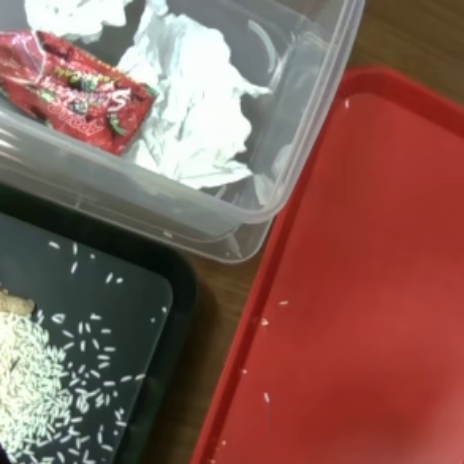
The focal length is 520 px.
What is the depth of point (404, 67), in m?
0.395
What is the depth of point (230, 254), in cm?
33.5
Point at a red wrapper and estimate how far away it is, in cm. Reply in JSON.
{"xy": [57, 81], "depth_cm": 30.0}
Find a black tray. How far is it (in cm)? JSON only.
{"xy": [144, 306], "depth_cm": 31.9}
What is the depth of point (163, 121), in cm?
31.6
